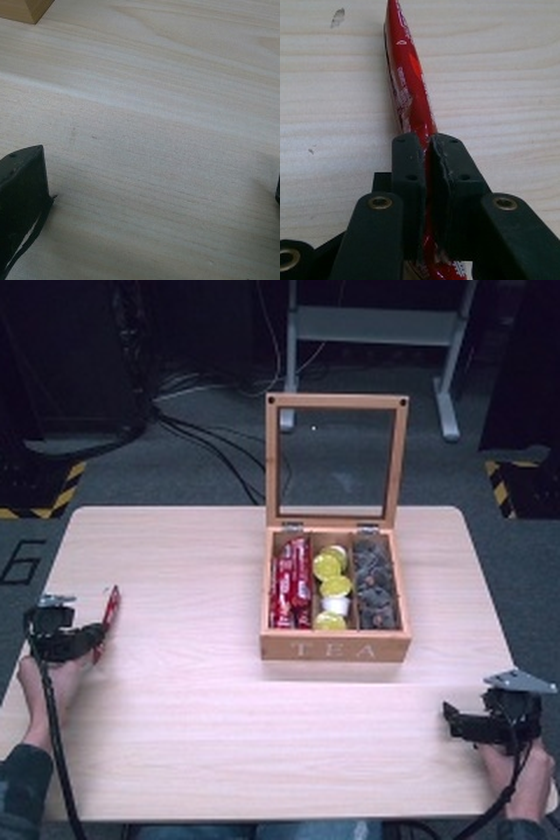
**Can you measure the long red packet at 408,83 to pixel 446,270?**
2.9in.

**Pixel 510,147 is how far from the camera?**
5.8in.

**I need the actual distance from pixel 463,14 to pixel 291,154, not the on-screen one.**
5.3in.

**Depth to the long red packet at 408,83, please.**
4.8in.

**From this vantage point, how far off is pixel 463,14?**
7.3in.

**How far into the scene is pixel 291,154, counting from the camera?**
4.8in.

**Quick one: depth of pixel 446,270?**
3.5in.

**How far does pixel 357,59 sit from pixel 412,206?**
3.9in.

